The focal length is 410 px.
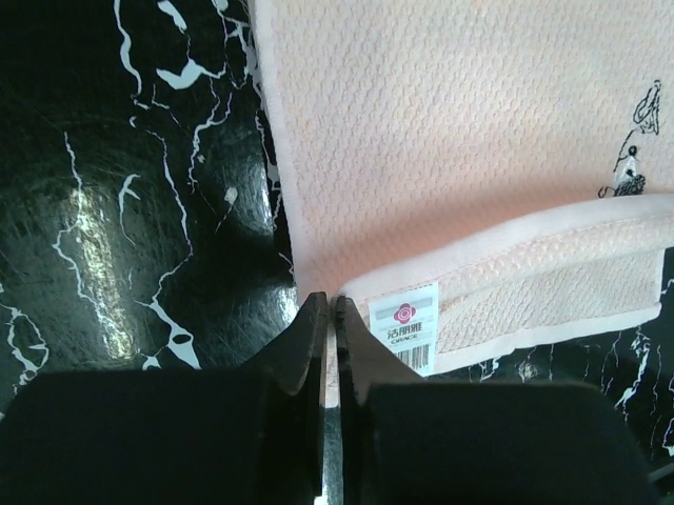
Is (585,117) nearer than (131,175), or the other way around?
(131,175)

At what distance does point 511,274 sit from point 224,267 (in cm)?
12.9

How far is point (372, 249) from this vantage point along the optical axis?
0.596 feet

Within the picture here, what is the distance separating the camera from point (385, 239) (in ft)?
0.60

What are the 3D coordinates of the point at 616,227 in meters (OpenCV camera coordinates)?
(0.147, -0.015, 0.214)

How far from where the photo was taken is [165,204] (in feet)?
0.53

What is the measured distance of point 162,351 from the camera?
0.576 feet

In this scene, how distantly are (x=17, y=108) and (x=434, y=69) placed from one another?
158mm

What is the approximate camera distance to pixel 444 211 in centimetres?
19.1

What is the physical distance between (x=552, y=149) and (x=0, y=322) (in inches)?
9.91

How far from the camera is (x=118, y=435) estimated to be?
0.03m

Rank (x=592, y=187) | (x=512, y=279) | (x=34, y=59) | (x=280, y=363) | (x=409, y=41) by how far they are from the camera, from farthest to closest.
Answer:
(x=592, y=187) → (x=512, y=279) → (x=409, y=41) → (x=34, y=59) → (x=280, y=363)

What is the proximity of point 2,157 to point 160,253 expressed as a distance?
6.1 cm

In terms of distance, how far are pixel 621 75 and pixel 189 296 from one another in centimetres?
23.8

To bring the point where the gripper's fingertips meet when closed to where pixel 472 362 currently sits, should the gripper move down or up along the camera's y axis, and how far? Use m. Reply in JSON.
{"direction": "down", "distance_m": 0.040}

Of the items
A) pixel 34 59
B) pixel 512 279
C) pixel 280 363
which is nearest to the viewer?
pixel 280 363

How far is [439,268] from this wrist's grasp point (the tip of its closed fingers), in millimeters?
52

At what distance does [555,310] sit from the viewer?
23.9 cm

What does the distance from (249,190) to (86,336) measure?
0.288 ft

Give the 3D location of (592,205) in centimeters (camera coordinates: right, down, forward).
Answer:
(13.1, -2.6, 21.0)

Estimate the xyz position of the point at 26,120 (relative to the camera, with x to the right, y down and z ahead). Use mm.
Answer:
(-108, -47, 141)

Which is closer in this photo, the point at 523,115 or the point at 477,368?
the point at 523,115

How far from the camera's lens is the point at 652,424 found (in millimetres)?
31

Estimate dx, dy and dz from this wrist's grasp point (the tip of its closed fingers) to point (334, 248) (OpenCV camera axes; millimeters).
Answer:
(0, -23, 28)

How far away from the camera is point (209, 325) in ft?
0.59

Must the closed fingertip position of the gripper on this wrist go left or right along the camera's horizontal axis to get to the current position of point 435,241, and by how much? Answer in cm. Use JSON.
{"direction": "right", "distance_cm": 4.7}
